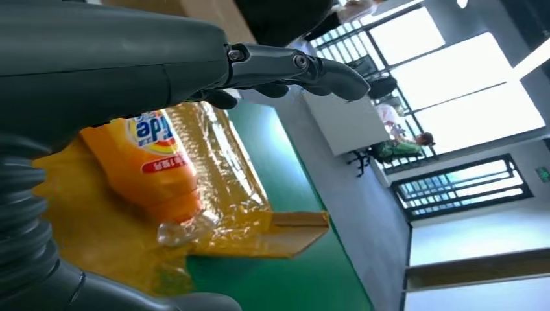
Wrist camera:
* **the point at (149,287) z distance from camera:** 0.30 metres
